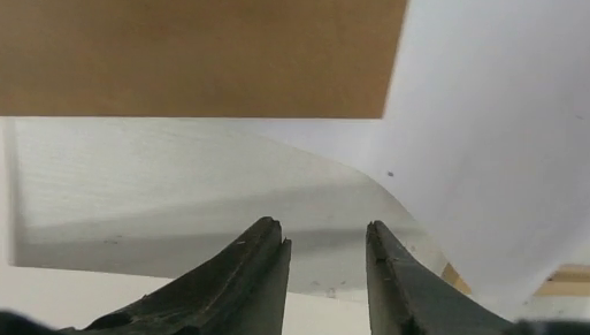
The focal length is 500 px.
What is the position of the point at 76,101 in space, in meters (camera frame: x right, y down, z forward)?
(-0.094, -0.028, 0.224)

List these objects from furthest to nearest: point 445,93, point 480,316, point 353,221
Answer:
point 353,221 → point 445,93 → point 480,316

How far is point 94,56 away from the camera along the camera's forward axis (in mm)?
217

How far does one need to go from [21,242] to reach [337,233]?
168mm

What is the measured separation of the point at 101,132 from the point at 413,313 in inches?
7.63

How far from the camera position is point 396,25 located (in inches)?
9.67

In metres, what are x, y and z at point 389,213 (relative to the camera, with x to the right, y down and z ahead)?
(0.060, 0.029, 0.311)

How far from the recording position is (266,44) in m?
0.233

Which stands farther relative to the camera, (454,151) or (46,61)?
(454,151)

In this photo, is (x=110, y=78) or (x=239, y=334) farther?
(x=110, y=78)

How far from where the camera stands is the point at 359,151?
0.918 feet

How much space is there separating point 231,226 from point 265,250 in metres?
0.168

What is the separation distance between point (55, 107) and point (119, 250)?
0.276 feet

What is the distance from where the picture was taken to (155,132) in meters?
0.242

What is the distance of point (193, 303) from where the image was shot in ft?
0.277

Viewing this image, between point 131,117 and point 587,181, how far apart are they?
12.36 inches

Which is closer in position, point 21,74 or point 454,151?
point 21,74

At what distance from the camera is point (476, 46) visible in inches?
10.42

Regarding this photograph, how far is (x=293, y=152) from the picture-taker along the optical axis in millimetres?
269

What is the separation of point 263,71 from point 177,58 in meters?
0.040

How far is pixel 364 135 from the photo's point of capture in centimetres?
27.5

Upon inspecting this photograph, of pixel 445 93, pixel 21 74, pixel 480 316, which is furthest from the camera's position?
pixel 445 93

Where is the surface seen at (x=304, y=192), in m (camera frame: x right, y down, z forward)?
(0.006, 0.014, 0.284)
